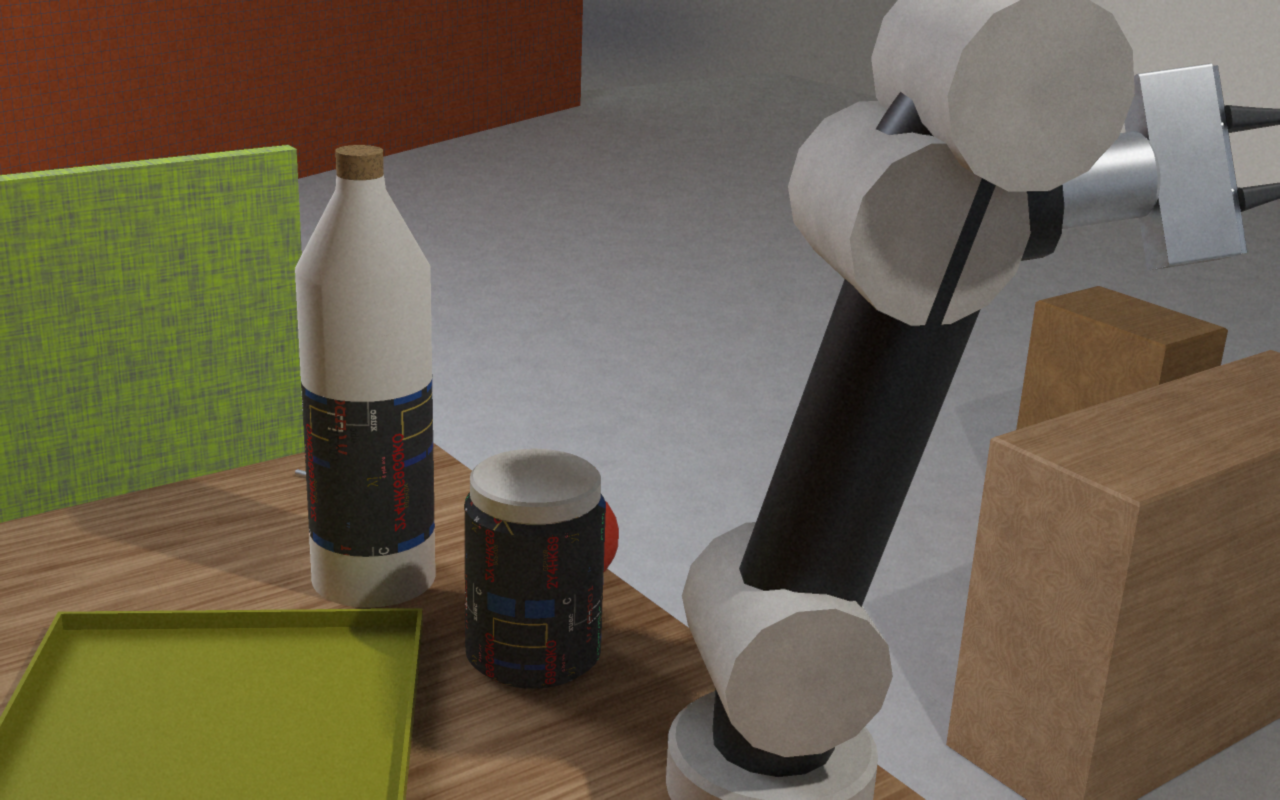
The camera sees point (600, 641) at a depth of 95.0 cm.
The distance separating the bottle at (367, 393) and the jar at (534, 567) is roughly 16.8 cm.
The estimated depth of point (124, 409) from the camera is 139.5 cm.
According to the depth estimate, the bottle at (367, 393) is 94.8 cm from the camera.
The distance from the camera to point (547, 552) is 88.2 cm.
